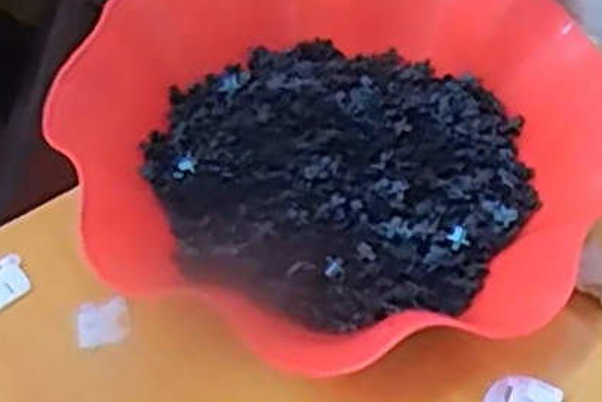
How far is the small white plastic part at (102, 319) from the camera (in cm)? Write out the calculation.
Endpoints: (75, 322), (128, 322)
Real span ≈ 2.2 cm
Apparent span = 128 - 75 = 53 px
Focal length ≈ 950 px
Depth = focal length · real span / apparent span = 950 · 2.2 / 53 = 39.4 cm
